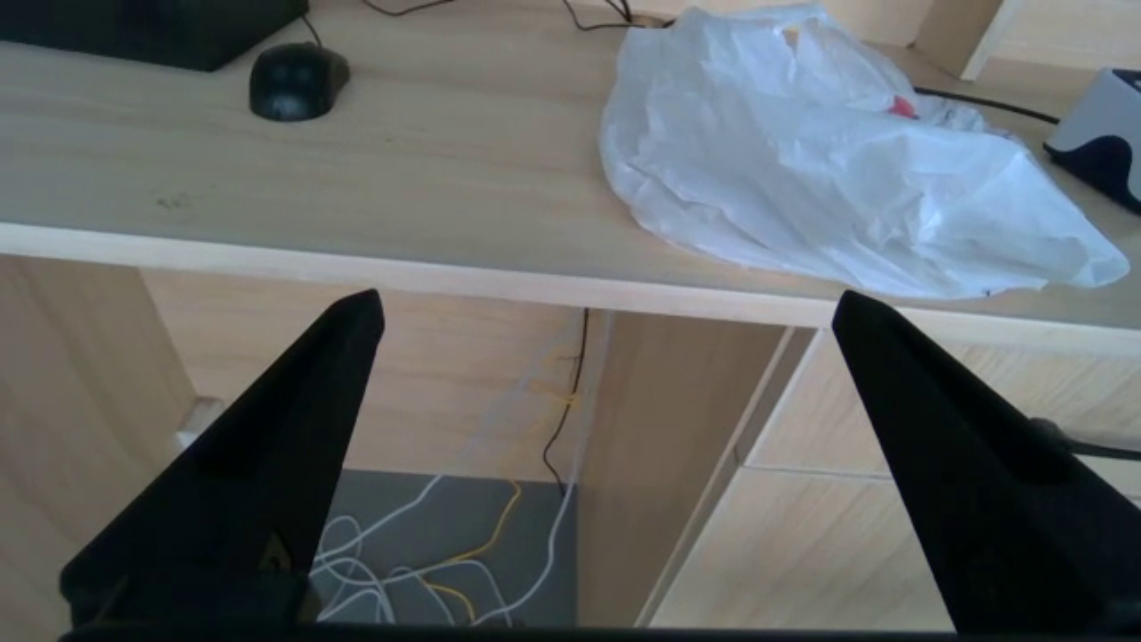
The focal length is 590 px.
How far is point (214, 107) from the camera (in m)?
0.379
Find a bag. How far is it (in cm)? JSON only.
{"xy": [838, 145], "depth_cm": 23.9}
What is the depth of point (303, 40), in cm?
47.6
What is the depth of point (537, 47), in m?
0.529
